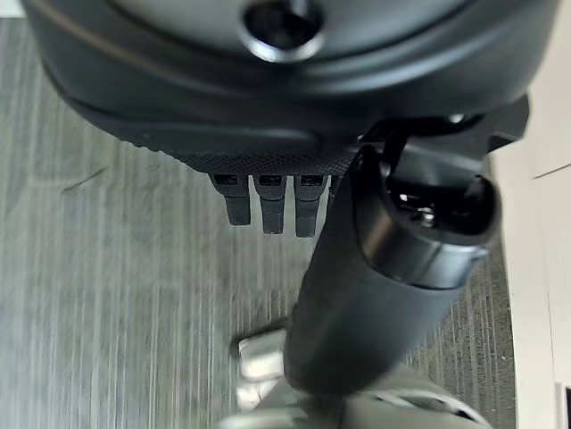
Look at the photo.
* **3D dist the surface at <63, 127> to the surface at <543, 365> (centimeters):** 106.8
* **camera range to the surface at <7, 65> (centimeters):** 53.8
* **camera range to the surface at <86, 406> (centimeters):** 53.6
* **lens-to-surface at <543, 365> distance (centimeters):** 53.5
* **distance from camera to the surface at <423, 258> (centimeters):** 6.3
